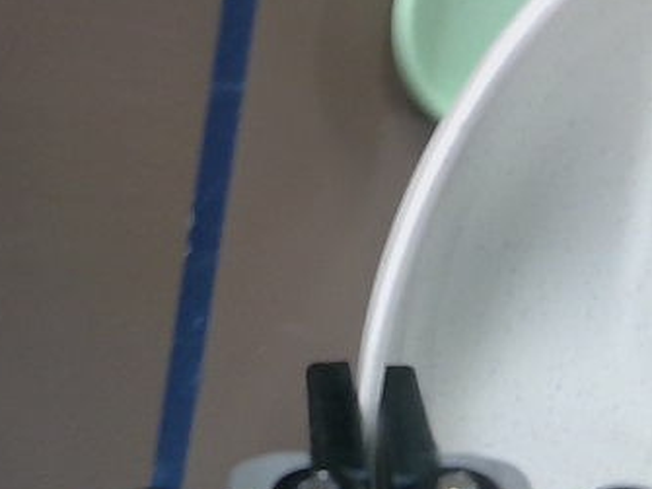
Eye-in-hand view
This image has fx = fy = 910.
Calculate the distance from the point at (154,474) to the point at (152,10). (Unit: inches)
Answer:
Roughly 5.1 inches.
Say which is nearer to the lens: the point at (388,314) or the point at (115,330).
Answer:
The point at (388,314), it seems.
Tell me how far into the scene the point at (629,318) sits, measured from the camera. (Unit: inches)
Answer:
7.4 inches, roughly.
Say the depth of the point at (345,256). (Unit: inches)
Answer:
Roughly 10.5 inches.
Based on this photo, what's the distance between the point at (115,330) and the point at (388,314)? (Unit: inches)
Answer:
About 4.6 inches apart.
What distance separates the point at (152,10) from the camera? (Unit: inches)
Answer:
Its depth is about 8.8 inches.
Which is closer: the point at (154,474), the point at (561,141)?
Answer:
The point at (561,141) is nearer the lens.
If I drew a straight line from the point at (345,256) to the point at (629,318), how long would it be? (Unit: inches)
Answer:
~3.8 inches
